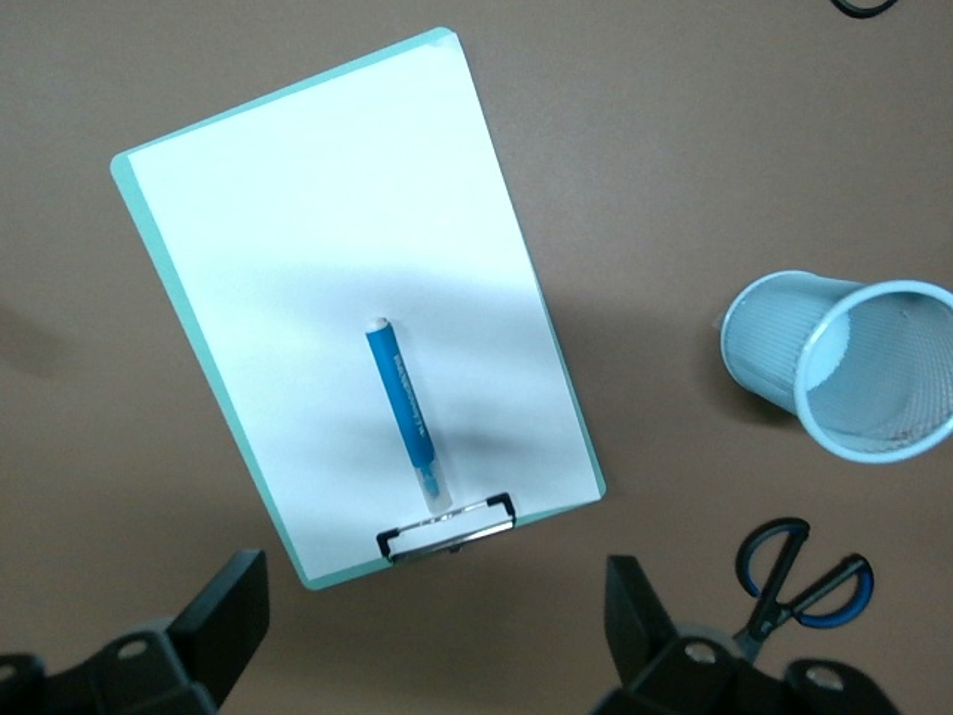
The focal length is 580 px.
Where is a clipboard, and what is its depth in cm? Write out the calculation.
Location: (268, 252)
Edges: (279, 91), (457, 550)
Span in the image = √((457 − 279)² + (550 − 91)²) = 492 px
Actual span ≈ 31.0 cm
Depth = focal length × actual span / span in the image = 580 × 31.0 / 492 = 36.5 cm
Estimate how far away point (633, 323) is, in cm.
36.4
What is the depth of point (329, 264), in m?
0.36
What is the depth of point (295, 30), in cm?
33.0
